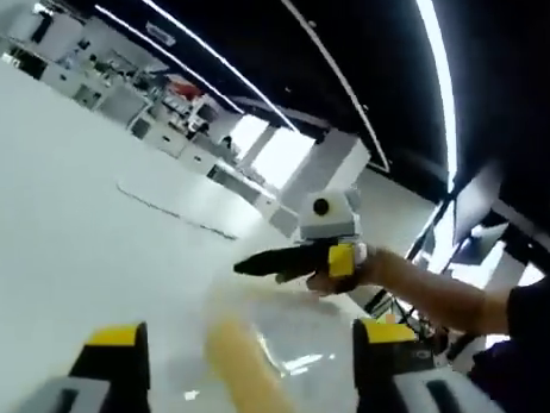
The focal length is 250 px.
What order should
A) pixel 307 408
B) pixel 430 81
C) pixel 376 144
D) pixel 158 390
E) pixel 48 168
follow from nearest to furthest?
pixel 158 390
pixel 307 408
pixel 48 168
pixel 430 81
pixel 376 144

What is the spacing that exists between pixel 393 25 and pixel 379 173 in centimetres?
410.6

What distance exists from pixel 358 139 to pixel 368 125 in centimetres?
71.8

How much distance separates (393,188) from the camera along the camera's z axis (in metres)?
5.234

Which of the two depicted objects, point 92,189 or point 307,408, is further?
point 92,189

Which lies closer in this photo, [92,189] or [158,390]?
[158,390]

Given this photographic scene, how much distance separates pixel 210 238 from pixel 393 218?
17.333 feet

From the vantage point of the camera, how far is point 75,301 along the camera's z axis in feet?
0.433

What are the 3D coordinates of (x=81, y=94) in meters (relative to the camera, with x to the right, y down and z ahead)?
(-1.622, -0.983, 1.508)

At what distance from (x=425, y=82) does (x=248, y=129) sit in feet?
13.717

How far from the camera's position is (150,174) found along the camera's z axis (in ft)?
1.832

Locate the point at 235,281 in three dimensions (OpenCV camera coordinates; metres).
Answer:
(-0.059, 0.115, 0.368)

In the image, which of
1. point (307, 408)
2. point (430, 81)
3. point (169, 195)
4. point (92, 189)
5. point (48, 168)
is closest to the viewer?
point (307, 408)

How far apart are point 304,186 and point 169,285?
4727mm

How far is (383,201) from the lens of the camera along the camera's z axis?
524.6cm

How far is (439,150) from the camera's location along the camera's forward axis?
315.1 cm

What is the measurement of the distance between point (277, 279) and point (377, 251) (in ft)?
0.506

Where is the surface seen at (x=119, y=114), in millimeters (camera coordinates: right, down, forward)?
(-1271, -778, 1693)

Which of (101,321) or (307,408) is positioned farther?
(307,408)

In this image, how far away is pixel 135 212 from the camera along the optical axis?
1.104 ft

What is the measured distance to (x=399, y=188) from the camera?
5154mm

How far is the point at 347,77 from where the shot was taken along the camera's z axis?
10.209ft

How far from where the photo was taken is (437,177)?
3.884 meters
